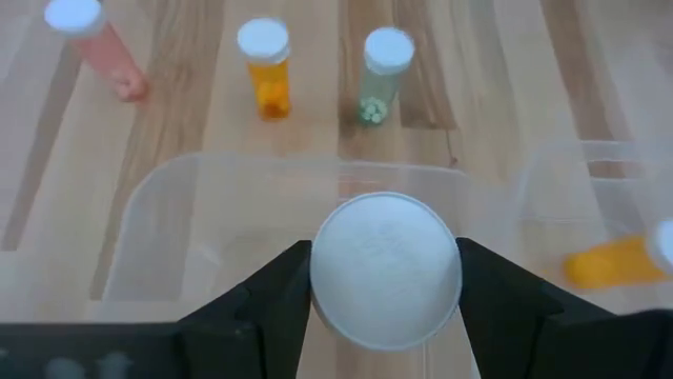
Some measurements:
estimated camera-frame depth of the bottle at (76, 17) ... 17 centimetres
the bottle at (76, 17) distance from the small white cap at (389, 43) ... 16 centimetres
